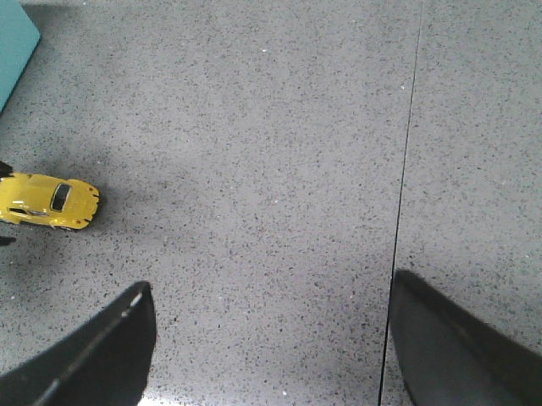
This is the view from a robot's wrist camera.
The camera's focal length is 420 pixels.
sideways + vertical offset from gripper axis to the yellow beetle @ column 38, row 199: left 204 millimeters and down 62 millimeters
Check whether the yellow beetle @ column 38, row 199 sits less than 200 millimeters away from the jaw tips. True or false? false
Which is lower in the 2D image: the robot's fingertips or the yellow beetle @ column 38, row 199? the robot's fingertips
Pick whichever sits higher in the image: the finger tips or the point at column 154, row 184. the point at column 154, row 184
